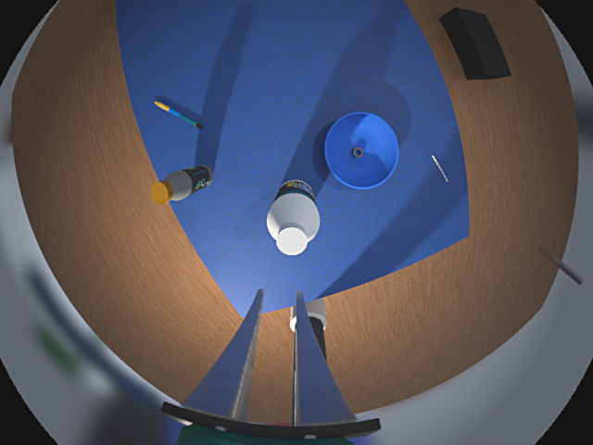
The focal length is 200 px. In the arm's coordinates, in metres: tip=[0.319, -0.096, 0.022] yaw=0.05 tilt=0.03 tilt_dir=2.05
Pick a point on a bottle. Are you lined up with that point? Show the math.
Bottle: at (292, 215)
Where the gripper would land: (285, 250)
Error right in the picture ≈ 0.005 m
Error up in the picture ≈ 0.028 m
Picture right, in the arm's axes = (cos(yaw), sin(yaw)) = (cos(0.05), sin(0.05)) = (0.999, 0.050)
Picture up, in the arm's axes = (-sin(yaw), cos(yaw)) = (-0.050, 0.999)
Move = error right · picture right + error up · picture up = 0.005 · (0.999, 0.050) + 0.028 · (-0.050, 0.999) = (0.004, 0.028) m
Target = tip + move = (0.319, -0.096) + (0.004, 0.028) = (0.323, -0.068) m
Length of the move = √(0.004² + 0.028²) = 0.028 m
Lined up (within 0.02 m)? 0.028 ≥ 0.02, so no
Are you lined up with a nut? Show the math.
Nut: at (359, 154)
Where the gripper would land: (285, 250)
Error right in the picture ≈ 0.113 m
Error up in the picture ≈ 0.092 m
Picture right, in the arm's axes = (cos(yaw), sin(yaw)) = (cos(0.05), sin(0.05)) = (0.999, 0.050)
Picture up, in the arm's axes = (-sin(yaw), cos(yaw)) = (-0.050, 0.999)
Move = error right · picture right + error up · picture up = 0.113 · (0.999, 0.050) + 0.092 · (-0.050, 0.999) = (0.108, 0.098) m
Target = tip + move = (0.319, -0.096) + (0.108, 0.098) = (0.427, 0.002) m
Length of the move = √(0.108² + 0.098²) = 0.146 m
Lined up (within 0.02 m)? 0.146 ≥ 0.02, so no
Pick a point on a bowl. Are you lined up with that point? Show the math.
Bowl: at (372, 146)
Where the gripper would land: (285, 250)
Error right in the picture ≈ 0.135 m
Error up in the picture ≈ 0.109 m
Picture right, in the arm's axes = (cos(yaw), sin(yaw)) = (cos(0.05), sin(0.05)) = (0.999, 0.050)
Picture up, in the arm's axes = (-sin(yaw), cos(yaw)) = (-0.050, 0.999)
Move = error right · picture right + error up · picture up = 0.135 · (0.999, 0.050) + 0.109 · (-0.050, 0.999) = (0.129, 0.116) m
Target = tip + move = (0.319, -0.096) + (0.129, 0.116) = (0.448, 0.020) m
Length of the move = √(0.129² + 0.116²) = 0.173 m
Lined up (within 0.02 m)? 0.173 ≥ 0.02, so no
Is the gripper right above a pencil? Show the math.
Pencil: at (179, 115)
Where the gripper would land: (285, 250)
Error right in the picture ≈ -0.209 m
Error up in the picture ≈ 0.169 m
Picture right, in the arm's axes = (cos(yaw), sin(yaw)) = (cos(0.05), sin(0.05)) = (0.999, 0.050)
Picture up, in the arm's axes = (-sin(yaw), cos(yaw)) = (-0.050, 0.999)
Move = error right · picture right + error up · picture up = -0.209 · (0.999, 0.050) + 0.169 · (-0.050, 0.999) = (-0.217, 0.158) m
Target = tip + move = (0.319, -0.096) + (-0.217, 0.158) = (0.102, 0.062) m
Length of the move = √((-0.217)² + 0.158²) = 0.268 m
Lined up (within 0.02 m)? 0.268 ≥ 0.02, so no
